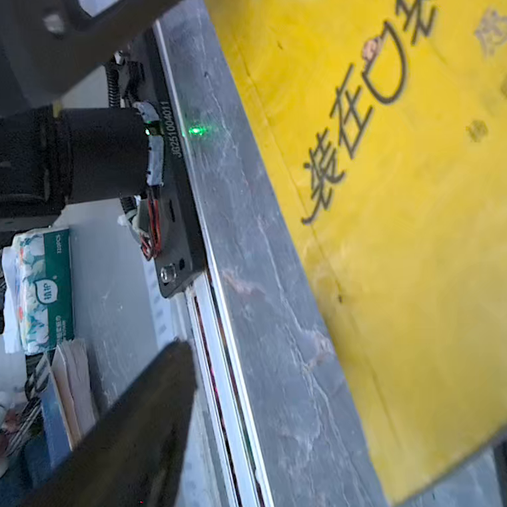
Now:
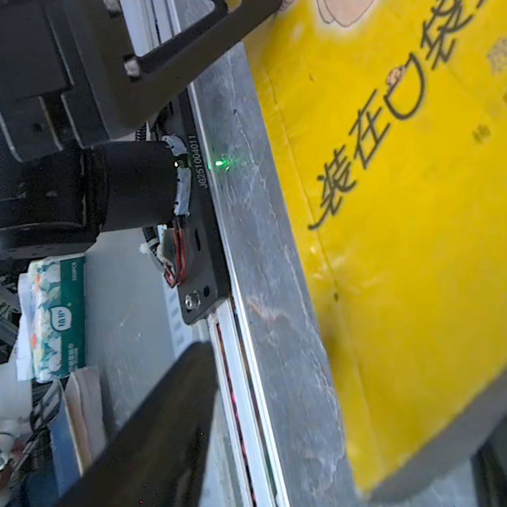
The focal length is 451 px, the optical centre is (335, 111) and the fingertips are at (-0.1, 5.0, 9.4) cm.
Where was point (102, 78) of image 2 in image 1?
[16, 35]
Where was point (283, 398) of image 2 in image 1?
[259, 374]
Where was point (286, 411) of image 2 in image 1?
[262, 387]
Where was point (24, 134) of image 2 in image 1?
out of view
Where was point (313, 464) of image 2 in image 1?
[289, 441]
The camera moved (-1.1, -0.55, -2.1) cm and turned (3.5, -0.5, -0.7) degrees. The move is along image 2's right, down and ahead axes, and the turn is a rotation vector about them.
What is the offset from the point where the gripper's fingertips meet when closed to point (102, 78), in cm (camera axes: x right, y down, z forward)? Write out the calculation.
In image 1: (16, 35)
Lens distortion: small
Corrected for the turn = (16, 35) rotated by (-3.5, 0.5, 0.7) degrees = (25, 60)
Disparity in x = 25 − 102 = -77 px
Pixels from centre = 25 − 335 = -310 px
Depth = (focal length × move right − pixels from centre × move ahead) ÷ disparity = (451 × (-1.1) − (-310) × (-2.1)) ÷ (-77) = (-496.1 − 651) ÷ (-77) = -1147.1 ÷ (-77) = 14.9 cm
Right of the camera = (x − centre x) × depth ÷ focal length = (102 − 335) × 14.9 ÷ 451 = -7.7 cm
Down from the camera = (y − centre y) × depth ÷ focal length = (78 − 111) × 14.9 ÷ 451 = -1.1 cm
Offset = (right, down, depth) − fingertips = (-7.7, -1.1, 14.9) − (-0.1, 5.0, 9.4) = (-7.6, -6.1, 5.5) cm
Between the fingers? no
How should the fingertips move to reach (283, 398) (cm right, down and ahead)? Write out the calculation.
In image 1: (259, 374)
Lens distortion: small
Corrected for the turn = (259, 374) rotated by (-3.5, 0.5, 0.7) degrees = (257, 411)
Disparity in x = 257 − 283 = -26 px
Pixels from centre = 257 − 335 = -78 px
Depth = (focal length × move right − pixels from centre × move ahead) ÷ disparity = (451 × (-1.1) − (-78) × (-2.1)) ÷ (-26) = (-496.1 − 163.8) ÷ (-26) = -659.9 ÷ (-26) = 25.4 cm
Right of the camera ≈ -3.0 cm
Down from the camera ≈ 15.2 cm
Offset = (right, down, depth) − fingertips = (-3.0, 15.2, 25.4) − (-0.1, 5.0, 9.4) = (-2.9, 10.2, 16.0) cm
Between the fingers? no
